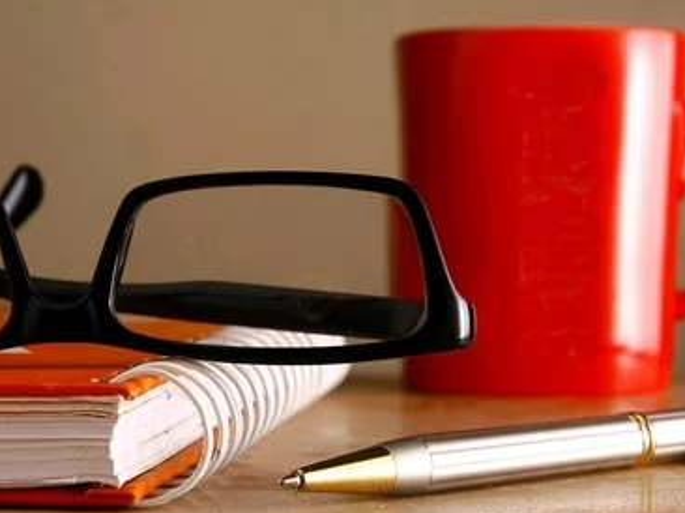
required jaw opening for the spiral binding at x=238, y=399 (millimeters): 24
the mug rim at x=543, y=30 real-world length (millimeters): 78
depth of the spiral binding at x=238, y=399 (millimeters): 494
